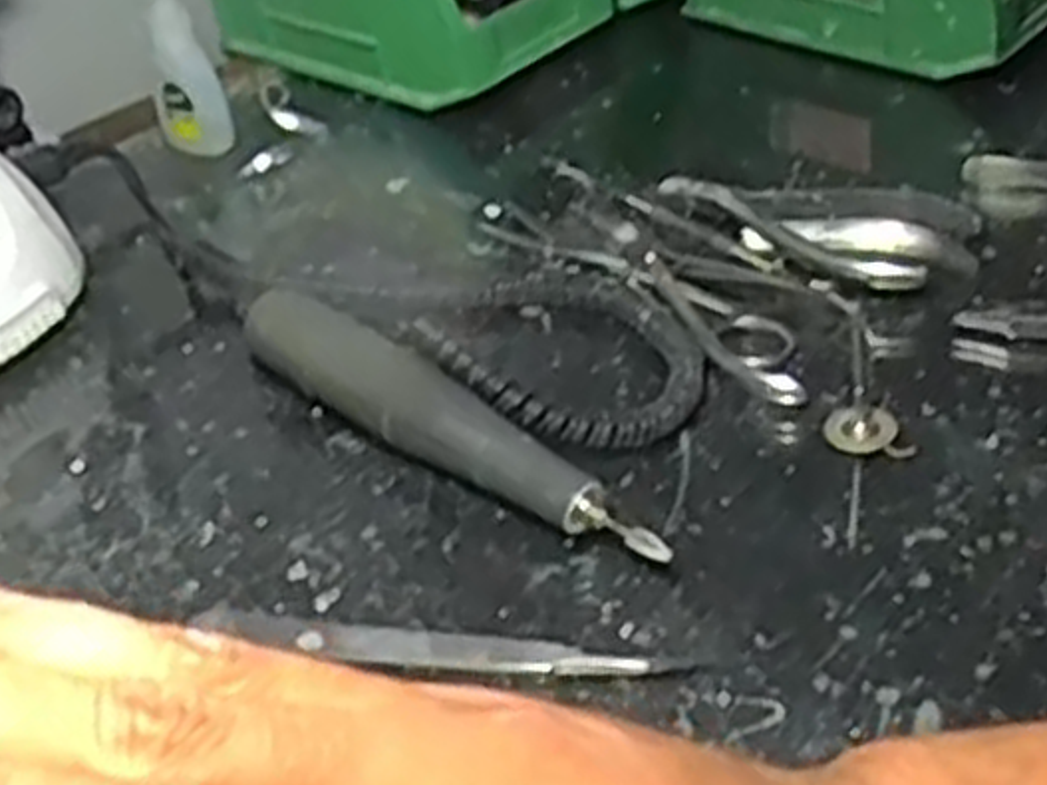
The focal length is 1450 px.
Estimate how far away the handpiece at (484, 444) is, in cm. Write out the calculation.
Edges: (250, 304), (666, 565)
Real span across the view ≈ 14.8 cm
Span in the image = √((666 − 250)² + (565 − 304)²) = 491 px
Depth = focal length × real span / span in the image = 1450 × 14.8 / 491 = 43.7 cm
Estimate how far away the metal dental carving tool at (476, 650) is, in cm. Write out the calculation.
Edges: (191, 624), (677, 673)
Real span across the view ≈ 12.9 cm
Span in the image = √((677 − 191)² + (673 − 624)²) = 488 px
Depth = focal length × real span / span in the image = 1450 × 12.9 / 488 = 38.3 cm
